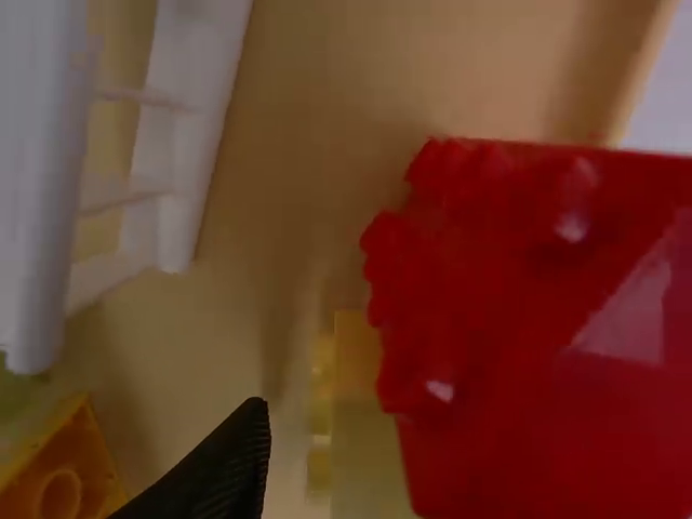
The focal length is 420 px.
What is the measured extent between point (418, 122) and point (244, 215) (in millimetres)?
40

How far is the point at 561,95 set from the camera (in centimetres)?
8.1

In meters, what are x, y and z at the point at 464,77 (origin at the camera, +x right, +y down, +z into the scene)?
(0.021, -0.036, 0.080)

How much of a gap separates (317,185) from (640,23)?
0.067 meters

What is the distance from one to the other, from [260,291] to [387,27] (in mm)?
59

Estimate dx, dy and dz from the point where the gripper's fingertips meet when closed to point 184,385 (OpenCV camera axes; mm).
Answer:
(-42, -5, 6)

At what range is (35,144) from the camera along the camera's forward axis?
42mm

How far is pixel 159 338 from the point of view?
0.097 m

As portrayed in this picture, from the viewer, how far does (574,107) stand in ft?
0.269

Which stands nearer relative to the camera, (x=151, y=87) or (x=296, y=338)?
(x=151, y=87)

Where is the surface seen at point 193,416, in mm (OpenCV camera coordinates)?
(-40, 38, 104)

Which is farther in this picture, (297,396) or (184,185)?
(297,396)

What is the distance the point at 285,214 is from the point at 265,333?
0.028 m

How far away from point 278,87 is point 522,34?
1.85 inches

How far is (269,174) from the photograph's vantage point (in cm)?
8.5

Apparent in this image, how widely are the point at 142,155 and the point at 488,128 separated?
0.220ft

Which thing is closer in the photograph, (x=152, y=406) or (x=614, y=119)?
(x=614, y=119)

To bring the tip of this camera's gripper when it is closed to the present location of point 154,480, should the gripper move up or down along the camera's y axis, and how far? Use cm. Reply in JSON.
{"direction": "down", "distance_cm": 2.3}

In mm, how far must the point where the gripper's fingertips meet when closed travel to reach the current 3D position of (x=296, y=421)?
18

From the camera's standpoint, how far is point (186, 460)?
6.5cm

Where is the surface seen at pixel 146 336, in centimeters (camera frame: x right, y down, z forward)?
(-4.8, 1.7, 9.7)

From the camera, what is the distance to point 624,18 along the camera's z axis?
77 mm

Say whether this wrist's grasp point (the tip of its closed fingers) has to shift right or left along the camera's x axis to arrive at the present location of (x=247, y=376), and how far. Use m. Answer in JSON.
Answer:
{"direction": "left", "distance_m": 0.026}

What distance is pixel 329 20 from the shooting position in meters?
0.077

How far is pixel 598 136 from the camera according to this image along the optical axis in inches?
3.28
